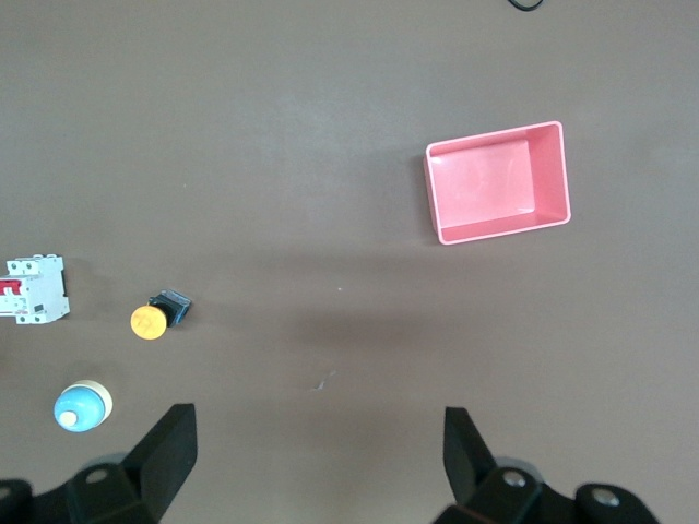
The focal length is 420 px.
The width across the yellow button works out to 3.9cm.
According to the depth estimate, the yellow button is 46.8cm from the camera.
